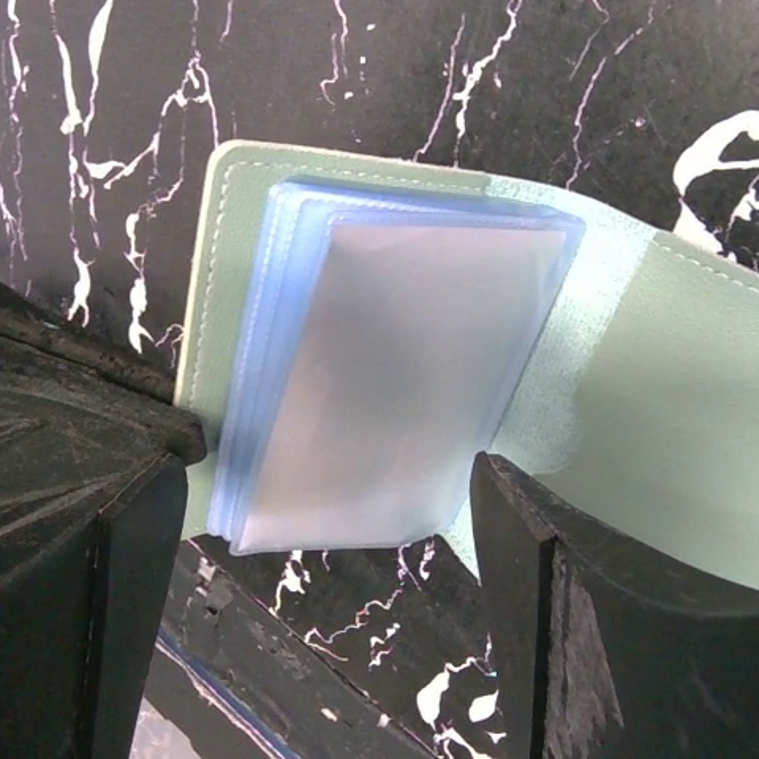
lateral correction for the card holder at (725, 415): 8.1 cm right.
